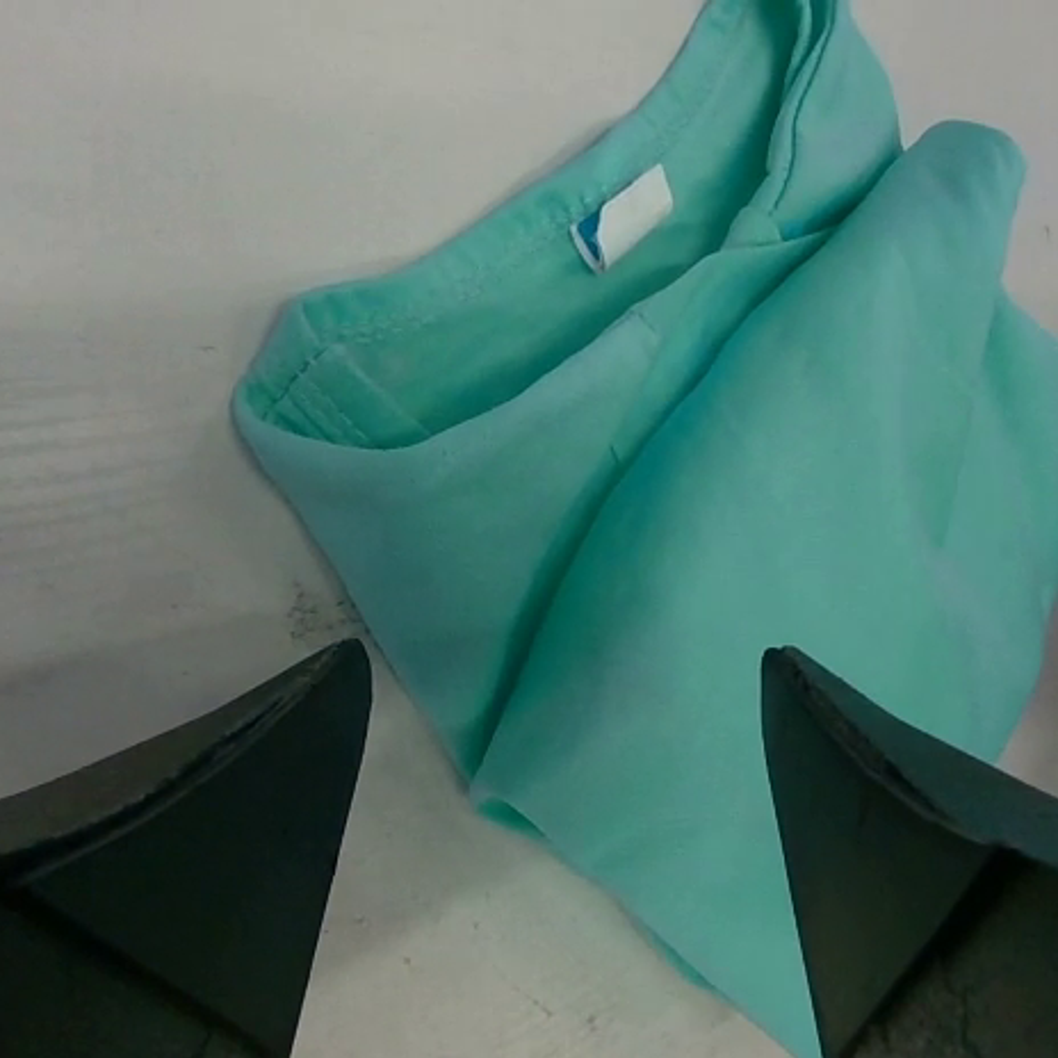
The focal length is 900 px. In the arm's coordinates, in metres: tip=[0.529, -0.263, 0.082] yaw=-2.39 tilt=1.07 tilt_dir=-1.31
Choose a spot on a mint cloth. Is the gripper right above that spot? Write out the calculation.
Mint cloth: at (584, 489)
Going straight down, the gripper lands at: (420, 638)
Error right in the picture ≈ 0.034 m
Error up in the picture ≈ 0.032 m
Picture right, in the arm's axes = (cos(yaw), sin(yaw)) = (cos(-2.39), sin(-2.39)) = (-0.731, -0.683)
Picture up, in the arm's axes = (-sin(yaw), cos(yaw)) = (0.683, -0.731)
Move = error right × picture right + error up × picture up = 0.034 × (-0.731, -0.683) + 0.032 × (0.683, -0.731) = (-0.003, -0.047) m
Goal = tip + move = (0.529, -0.263) + (-0.003, -0.047) = (0.526, -0.310) m
Distance to move = √((-0.003)² + (-0.047)²) = 0.047 m
Lined up (within 0.02 m)? 0.047 ≥ 0.02, so no
